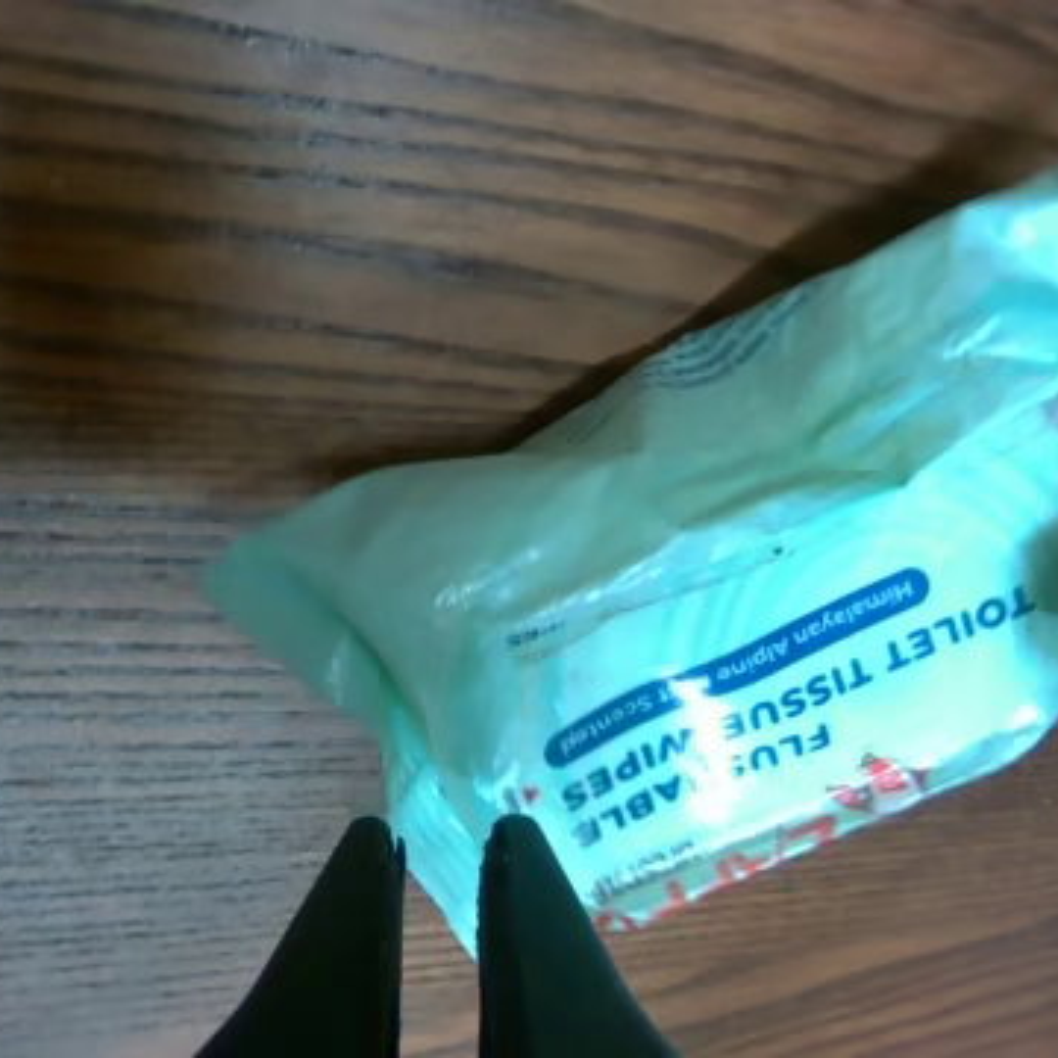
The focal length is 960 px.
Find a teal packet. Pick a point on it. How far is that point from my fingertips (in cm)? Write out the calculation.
Where the fingertips would meet: pixel (421, 869), depth ~ 9.5 cm
Teal packet: pixel (683, 630), depth ~ 10.7 cm
Ahead = object depth - fingertip depth = 10.7 - 9.5 = 1.2 cm
Right of the fingertips ~ 2.9 cm
Down from the fingertips ~ -2.3 cm
Straight-line distance = sqrt(ahead**2 + right**2 + down**2) = sqrt(1.2**2 + 2.9**2 + (-2.3)**2) = 3.9 cm
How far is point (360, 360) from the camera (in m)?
0.12
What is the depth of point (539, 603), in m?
0.10
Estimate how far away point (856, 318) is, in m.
0.11
